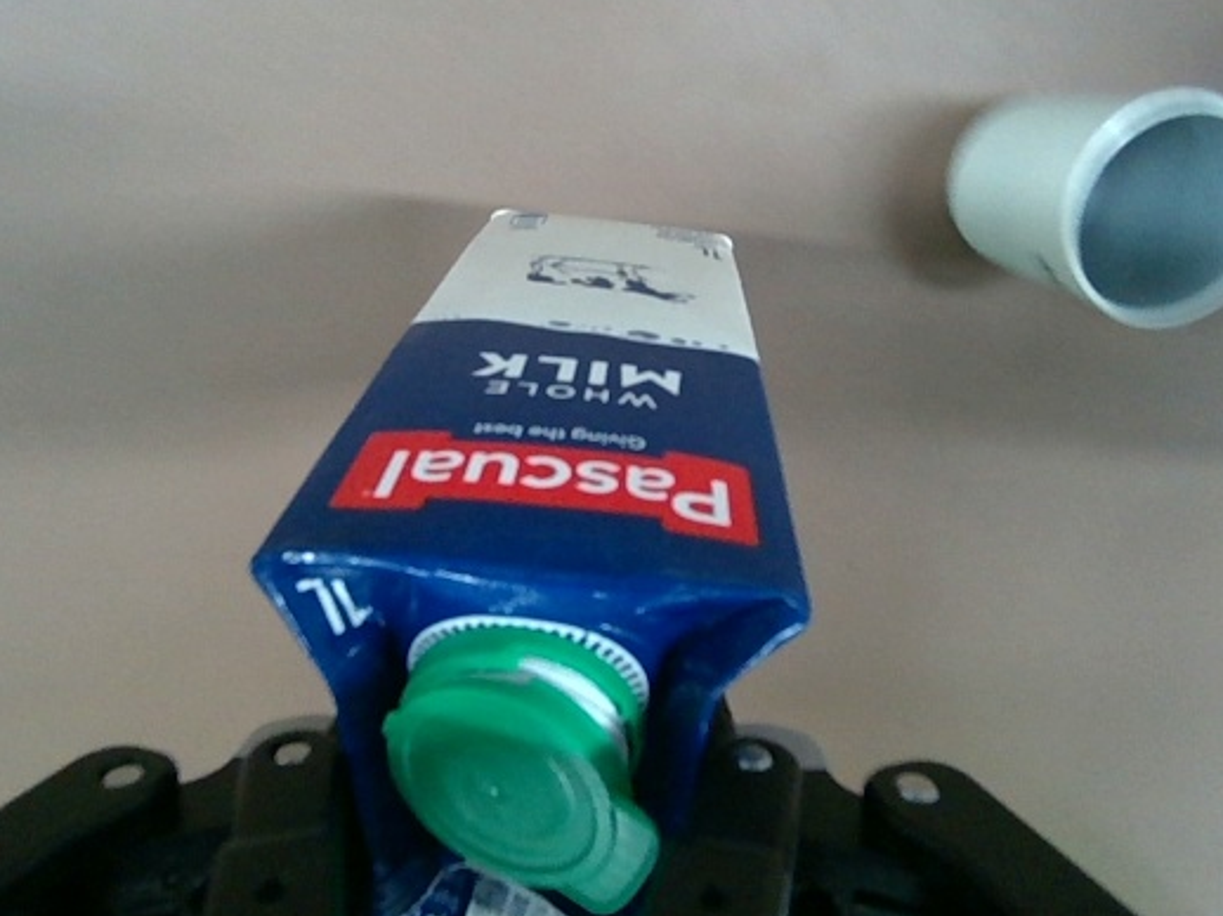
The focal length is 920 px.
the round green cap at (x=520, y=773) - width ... 2.9 cm
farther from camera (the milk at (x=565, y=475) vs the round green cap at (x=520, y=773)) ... the milk
